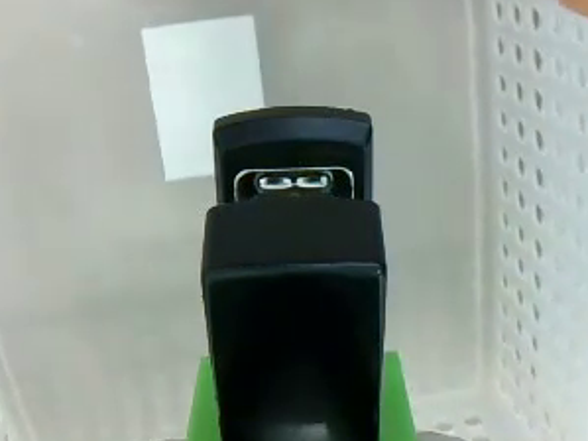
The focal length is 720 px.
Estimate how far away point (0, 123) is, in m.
0.219
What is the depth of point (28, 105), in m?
0.218
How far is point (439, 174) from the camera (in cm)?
24.3
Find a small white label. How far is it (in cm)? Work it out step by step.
Pixel: (201, 62)
Edge pixels: (152, 104), (261, 91)
Size in the image = sqrt((261 - 152)**2 + (104 - 91)**2) = 110 px
Physical size ~ 3.5 cm
Distance from the camera = focal length * physical size / size in the image = 720 * 3.5 / 110 = 22.9 cm
